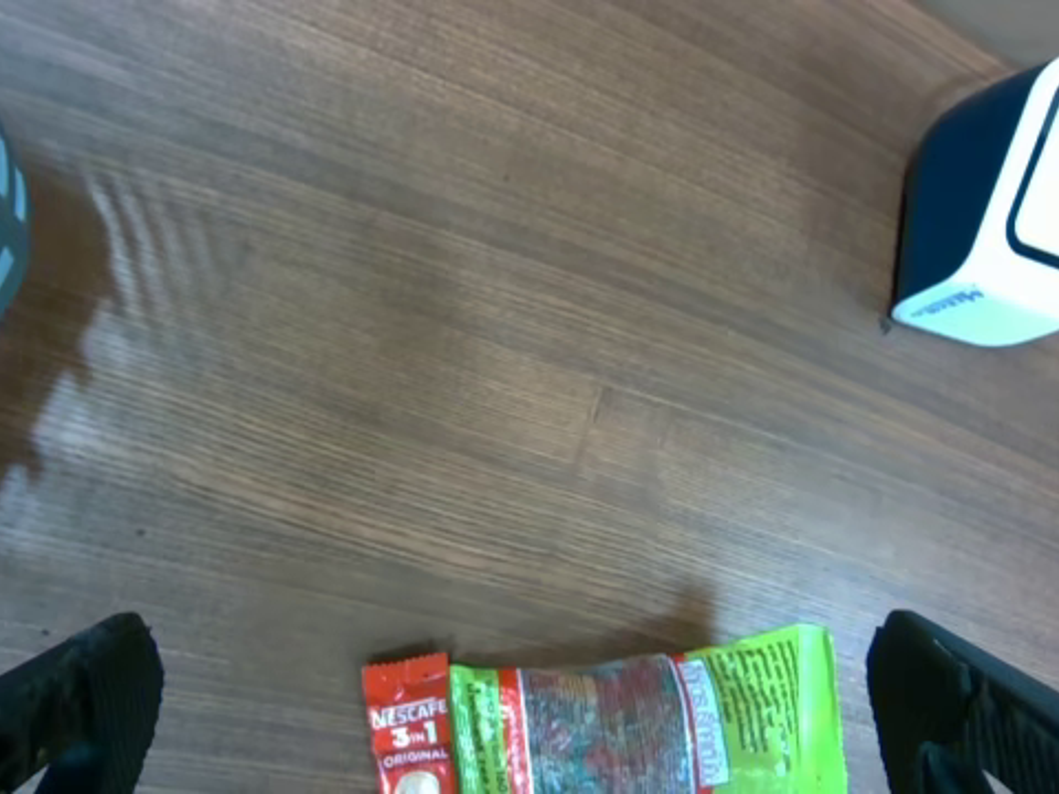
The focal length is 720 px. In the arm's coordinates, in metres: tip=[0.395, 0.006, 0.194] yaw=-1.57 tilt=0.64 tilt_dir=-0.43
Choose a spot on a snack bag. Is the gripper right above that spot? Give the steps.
Snack bag: pixel (709, 720)
Going straight down, the gripper lands at: (363, 538)
Gap right in the image ≈ 0.135 m
Gap up in the image ≈ -0.071 m
Image right, in the arm's axes = (cos(yaw), sin(yaw)) = (cos(-1.57), sin(-1.57)) = (0.001, -1.000)
Image up, in the arm's axes = (-sin(yaw), cos(yaw)) = (1.000, 0.001)
Move = gap right × image right + gap up × image up = 0.135 × (0.001, -1.000) + (-0.071) × (1.000, 0.001) = (-0.071, -0.135) m
New position = tip + move = (0.395, 0.006) + (-0.071, -0.135) = (0.324, -0.129) m
Length of the move = √((-0.071)² + (-0.135)²) = 0.153 m
Lined up (within 0.02 m)? 0.153 ≥ 0.02, so no
